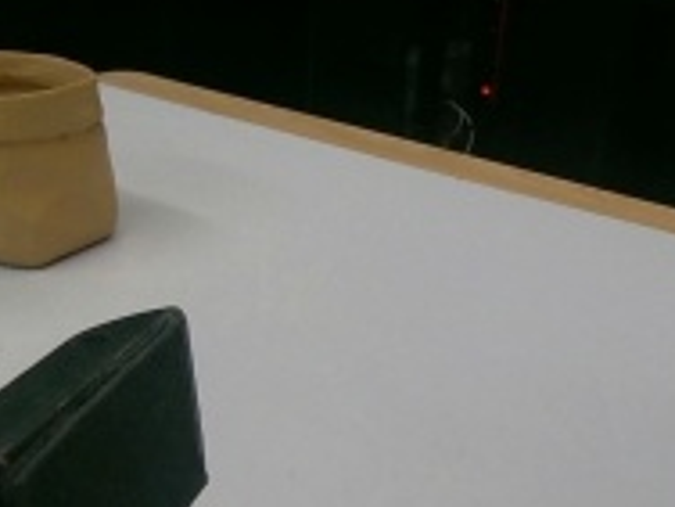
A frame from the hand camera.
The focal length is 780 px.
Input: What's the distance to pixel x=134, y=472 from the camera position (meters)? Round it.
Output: 0.08 meters
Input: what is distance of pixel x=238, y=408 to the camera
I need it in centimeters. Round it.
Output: 28 centimeters
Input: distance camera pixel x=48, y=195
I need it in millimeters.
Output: 369 millimeters
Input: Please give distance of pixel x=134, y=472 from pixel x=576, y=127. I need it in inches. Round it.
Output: 69 inches
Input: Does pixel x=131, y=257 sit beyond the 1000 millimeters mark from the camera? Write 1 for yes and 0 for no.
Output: 0
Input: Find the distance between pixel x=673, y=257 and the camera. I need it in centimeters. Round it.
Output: 40 centimeters
